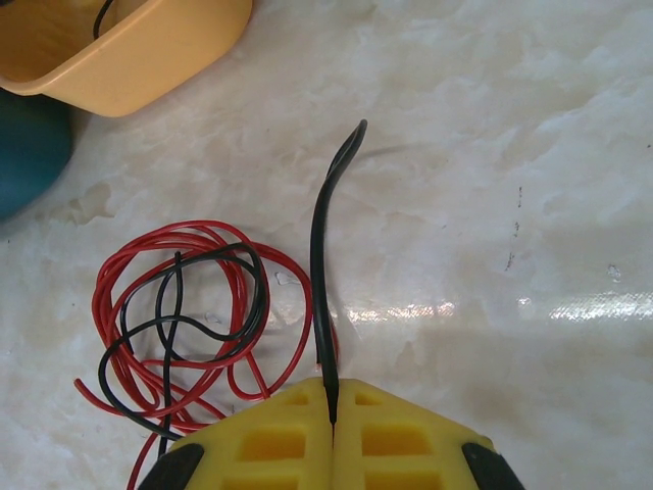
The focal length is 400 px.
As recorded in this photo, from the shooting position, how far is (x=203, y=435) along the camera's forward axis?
0.220 ft

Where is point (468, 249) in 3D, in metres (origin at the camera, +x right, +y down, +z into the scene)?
(0.067, 0.000, 0.189)

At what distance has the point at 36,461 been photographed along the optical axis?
268 millimetres

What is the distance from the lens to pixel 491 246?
0.185 meters

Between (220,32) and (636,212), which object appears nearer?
(636,212)

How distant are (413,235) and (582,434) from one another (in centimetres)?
11.0

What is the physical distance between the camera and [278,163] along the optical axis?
0.230 m

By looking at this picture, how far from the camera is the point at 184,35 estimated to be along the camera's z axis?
0.214 meters

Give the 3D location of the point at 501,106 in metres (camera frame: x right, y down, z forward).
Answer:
(0.083, -0.068, 0.191)

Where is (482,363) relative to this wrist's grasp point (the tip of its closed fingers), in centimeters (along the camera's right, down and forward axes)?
(7.0, 1.7, 8.8)

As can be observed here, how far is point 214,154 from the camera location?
0.808 ft

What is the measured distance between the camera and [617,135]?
0.172 meters

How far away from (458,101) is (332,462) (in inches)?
7.26

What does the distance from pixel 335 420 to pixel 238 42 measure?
0.246 m

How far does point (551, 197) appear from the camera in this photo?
0.179 metres

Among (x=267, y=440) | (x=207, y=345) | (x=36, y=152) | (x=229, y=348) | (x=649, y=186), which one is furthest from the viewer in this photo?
(x=36, y=152)

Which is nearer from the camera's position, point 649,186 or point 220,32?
point 649,186

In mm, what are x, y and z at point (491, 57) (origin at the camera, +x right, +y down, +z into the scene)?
(81, -94, 195)

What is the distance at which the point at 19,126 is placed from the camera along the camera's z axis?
246 millimetres

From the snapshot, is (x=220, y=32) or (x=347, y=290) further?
(x=220, y=32)

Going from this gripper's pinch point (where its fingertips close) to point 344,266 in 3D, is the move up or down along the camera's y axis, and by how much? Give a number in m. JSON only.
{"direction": "up", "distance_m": 0.026}

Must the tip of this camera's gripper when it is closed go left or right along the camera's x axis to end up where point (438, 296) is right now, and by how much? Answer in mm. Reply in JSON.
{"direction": "right", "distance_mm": 52}

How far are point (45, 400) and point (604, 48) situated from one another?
384 mm

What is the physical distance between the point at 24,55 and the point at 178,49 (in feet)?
0.356

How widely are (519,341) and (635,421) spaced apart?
0.050 m

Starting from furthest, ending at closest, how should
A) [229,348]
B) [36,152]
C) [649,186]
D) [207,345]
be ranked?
[36,152]
[207,345]
[229,348]
[649,186]

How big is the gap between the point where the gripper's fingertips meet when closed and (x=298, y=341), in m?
0.121
